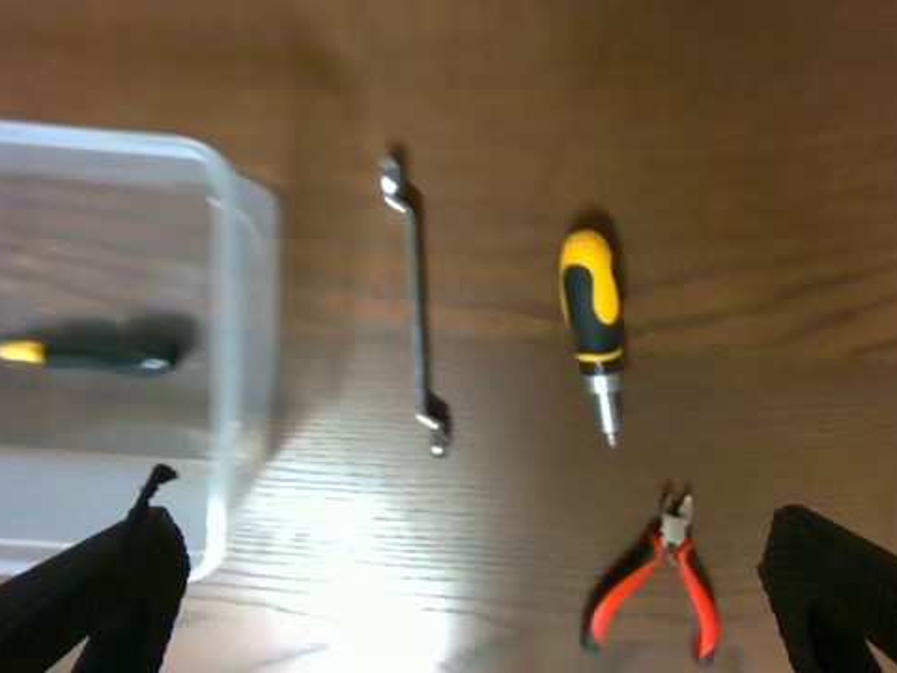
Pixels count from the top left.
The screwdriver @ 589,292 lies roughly 9.0 inches from the fingertips.
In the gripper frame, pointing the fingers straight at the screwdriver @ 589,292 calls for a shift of 2.3 inches to the right and 1.5 inches down.
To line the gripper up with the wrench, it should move 1.7 inches to the left and 0.3 inches up.
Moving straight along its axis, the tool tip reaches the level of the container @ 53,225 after 10.0 inches.
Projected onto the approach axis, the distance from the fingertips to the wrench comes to 10.2 inches.
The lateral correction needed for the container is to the left.
